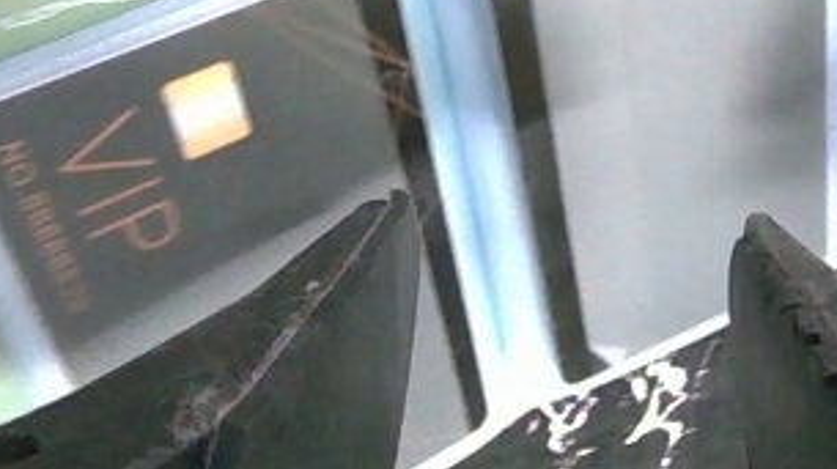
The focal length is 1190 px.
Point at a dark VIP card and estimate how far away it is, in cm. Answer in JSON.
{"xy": [187, 143], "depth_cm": 14.6}
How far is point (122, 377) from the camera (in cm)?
9.2
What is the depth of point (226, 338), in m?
0.10
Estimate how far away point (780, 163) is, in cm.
20.1
